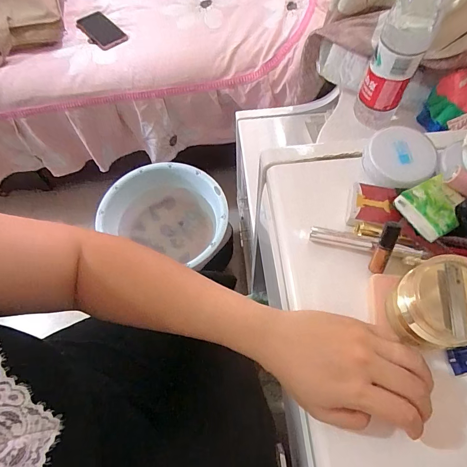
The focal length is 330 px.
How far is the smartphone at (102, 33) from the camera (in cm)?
90.3
